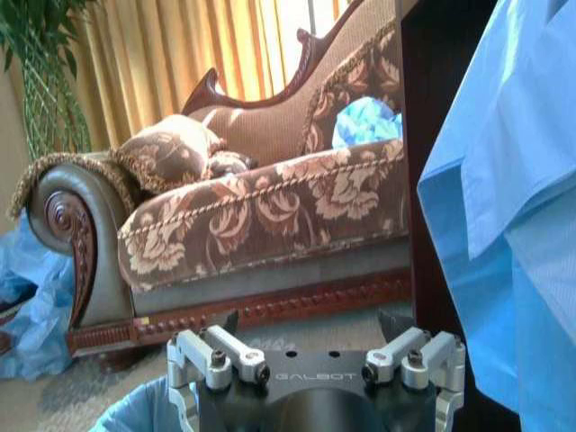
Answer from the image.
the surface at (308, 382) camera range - 12 centimeters
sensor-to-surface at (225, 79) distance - 241 centimeters
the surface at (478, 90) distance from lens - 21 centimeters
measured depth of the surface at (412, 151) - 56 centimeters
